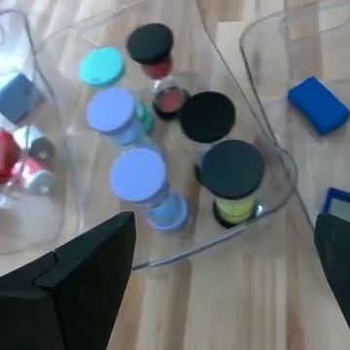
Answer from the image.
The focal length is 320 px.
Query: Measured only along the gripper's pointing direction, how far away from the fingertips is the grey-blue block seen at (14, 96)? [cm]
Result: 30.3 centimetres
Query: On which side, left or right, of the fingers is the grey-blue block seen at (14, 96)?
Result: left
